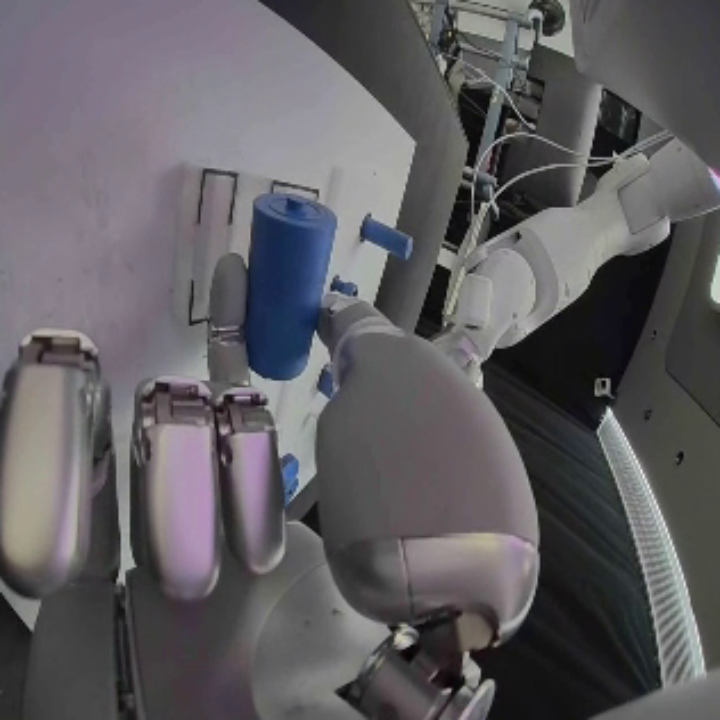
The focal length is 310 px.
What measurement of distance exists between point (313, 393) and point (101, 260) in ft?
0.74

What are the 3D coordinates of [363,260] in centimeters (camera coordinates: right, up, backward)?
(0.5, 7.5, -28.7)

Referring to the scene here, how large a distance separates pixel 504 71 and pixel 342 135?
4.454ft

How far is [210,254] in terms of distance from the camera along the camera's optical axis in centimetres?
11.8

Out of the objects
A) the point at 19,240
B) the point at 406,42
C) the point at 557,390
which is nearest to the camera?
the point at 19,240

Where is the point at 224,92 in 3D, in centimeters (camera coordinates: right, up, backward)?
(-5.2, 9.2, -10.1)

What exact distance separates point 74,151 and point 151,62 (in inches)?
1.49

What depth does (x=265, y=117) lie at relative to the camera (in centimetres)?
12.6

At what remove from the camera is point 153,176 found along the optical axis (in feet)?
0.29

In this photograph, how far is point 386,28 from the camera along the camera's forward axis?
19.4cm

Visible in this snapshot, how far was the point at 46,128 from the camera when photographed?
4.7 cm

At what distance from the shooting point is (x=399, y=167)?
0.30 meters

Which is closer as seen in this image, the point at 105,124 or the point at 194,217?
the point at 105,124

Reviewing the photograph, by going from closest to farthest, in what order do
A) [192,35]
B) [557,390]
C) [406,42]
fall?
1. [192,35]
2. [406,42]
3. [557,390]

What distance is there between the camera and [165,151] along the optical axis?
0.09m

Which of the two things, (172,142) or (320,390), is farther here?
(320,390)

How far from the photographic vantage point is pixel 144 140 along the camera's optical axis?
0.260 feet

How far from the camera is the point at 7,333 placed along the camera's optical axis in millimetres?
54

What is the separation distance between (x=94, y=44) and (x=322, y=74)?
0.13 meters

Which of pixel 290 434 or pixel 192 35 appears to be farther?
pixel 290 434

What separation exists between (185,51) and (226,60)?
2.1cm

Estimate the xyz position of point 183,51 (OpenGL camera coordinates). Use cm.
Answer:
(-5.9, 9.4, -7.8)
